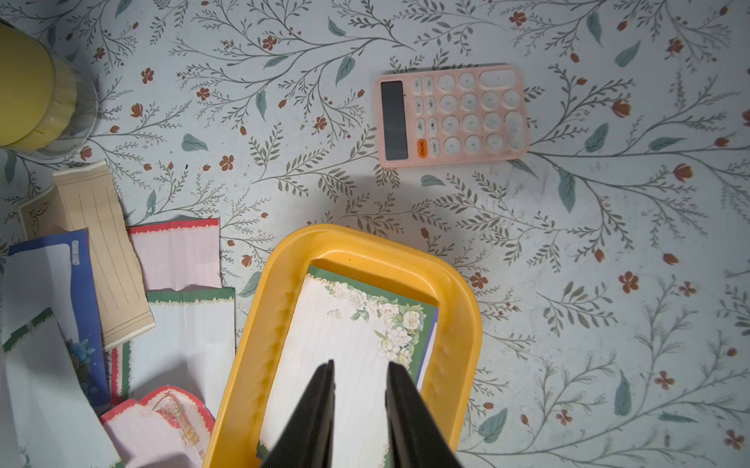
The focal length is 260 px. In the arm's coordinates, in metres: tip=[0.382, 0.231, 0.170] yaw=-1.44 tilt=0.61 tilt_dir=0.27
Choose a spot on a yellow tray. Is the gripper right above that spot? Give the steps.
Yellow tray: at (373, 260)
Spot straight below the gripper: (380, 314)
Gap right in the image: about -0.006 m
Gap up in the image: about 0.045 m
Image right, in the arm's axes = (cos(yaw), sin(yaw)) = (cos(-1.44), sin(-1.44)) = (0.130, -0.991)
Image up, in the arm's axes = (-sin(yaw), cos(yaw)) = (0.991, 0.130)
Move = gap right * image right + gap up * image up = -0.006 * (0.130, -0.991) + 0.045 * (0.991, 0.130) = (0.044, 0.012) m
Goal = tip + move = (0.382, 0.231) + (0.044, 0.012) = (0.426, 0.243) m
Length of the move = sqrt(0.044^2 + 0.012^2) = 0.046 m
Lined up (within 0.02 m)? 0.046 >= 0.02, so no
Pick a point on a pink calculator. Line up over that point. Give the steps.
Pink calculator: at (451, 116)
Spot straight below the gripper: (380, 314)
Gap right in the image: about 0.068 m
Gap up in the image: about 0.173 m
Image right, in the arm's axes = (cos(yaw), sin(yaw)) = (cos(-1.44), sin(-1.44)) = (0.130, -0.991)
Image up, in the arm's axes = (-sin(yaw), cos(yaw)) = (0.991, 0.130)
Move = gap right * image right + gap up * image up = 0.068 * (0.130, -0.991) + 0.173 * (0.991, 0.130) = (0.180, -0.045) m
Goal = tip + move = (0.382, 0.231) + (0.180, -0.045) = (0.562, 0.186) m
Length of the move = sqrt(0.180^2 + (-0.045)^2) = 0.186 m
Lined up already (within 0.02 m)? 0.186 >= 0.02, so no
